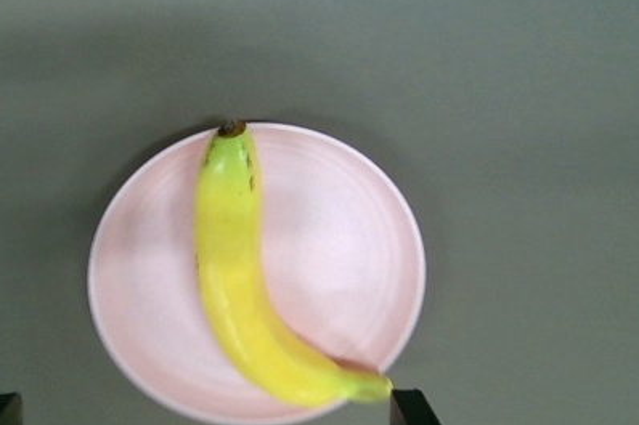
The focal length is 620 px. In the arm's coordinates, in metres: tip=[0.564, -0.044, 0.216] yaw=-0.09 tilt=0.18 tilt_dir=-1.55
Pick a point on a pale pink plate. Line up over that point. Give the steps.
Pale pink plate: pixel (342, 241)
Spot straight below the gripper: (217, 190)
Error right in the image ≈ 0.075 m
Error up in the image ≈ -0.045 m
Image right, in the arm's axes = (cos(yaw), sin(yaw)) = (cos(-0.09), sin(-0.09)) = (0.996, -0.090)
Image up, in the arm's axes = (-sin(yaw), cos(yaw)) = (0.090, 0.996)
Move = error right × image right + error up × image up = 0.075 × (0.996, -0.090) + (-0.045) × (0.090, 0.996) = (0.071, -0.052) m
New position = tip + move = (0.564, -0.044) + (0.071, -0.052) = (0.635, -0.096) m
Distance to move = √(0.071² + (-0.052)²) = 0.088 m
Lined up to begin with (within 0.02 m)? 0.088 ≥ 0.02, so no
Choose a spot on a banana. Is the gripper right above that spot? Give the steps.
Banana: pixel (273, 358)
Spot straight below the gripper: (217, 190)
Error right in the image ≈ 0.031 m
Error up in the image ≈ -0.110 m
Image right, in the arm's axes = (cos(yaw), sin(yaw)) = (cos(-0.09), sin(-0.09)) = (0.996, -0.090)
Image up, in the arm's axes = (-sin(yaw), cos(yaw)) = (0.090, 0.996)
Move = error right × image right + error up × image up = 0.031 × (0.996, -0.090) + (-0.110) × (0.090, 0.996) = (0.021, -0.112) m
New position = tip + move = (0.564, -0.044) + (0.021, -0.112) = (0.585, -0.156) m
Distance to move = √(0.021² + (-0.112)²) = 0.114 m
Lined up (within 0.02 m)? 0.114 ≥ 0.02, so no
